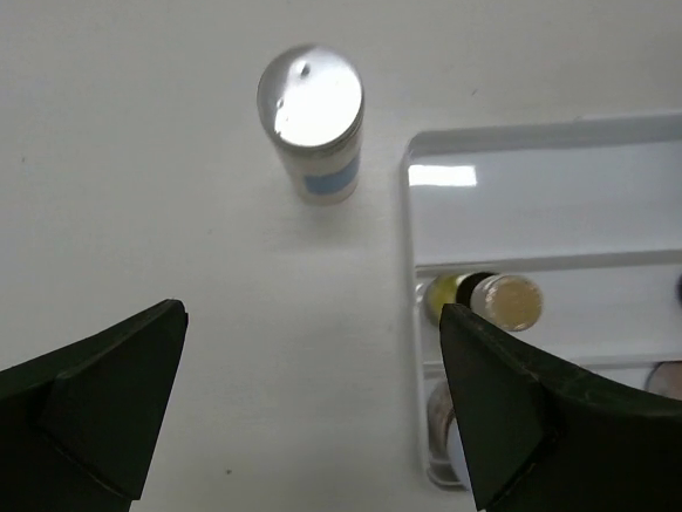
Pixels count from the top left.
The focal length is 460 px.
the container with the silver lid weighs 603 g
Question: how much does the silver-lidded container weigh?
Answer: 603 g

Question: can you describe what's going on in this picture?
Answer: a dark two-fingered gripper is open over a pale surface, seen from above. a container with a shiny silver lid stands on its own near the top, and a light divided tray holding a few items sits on the right, partly hidden by one of the fingers.

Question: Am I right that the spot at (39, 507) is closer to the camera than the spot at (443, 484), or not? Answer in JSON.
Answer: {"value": true}

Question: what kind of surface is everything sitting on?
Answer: a plain, off-white surface

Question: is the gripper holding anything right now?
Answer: no, it's open and empty

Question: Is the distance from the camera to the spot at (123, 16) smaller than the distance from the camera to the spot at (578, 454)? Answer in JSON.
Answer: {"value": false}

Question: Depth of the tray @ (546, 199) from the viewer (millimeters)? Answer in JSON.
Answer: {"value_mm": 382}

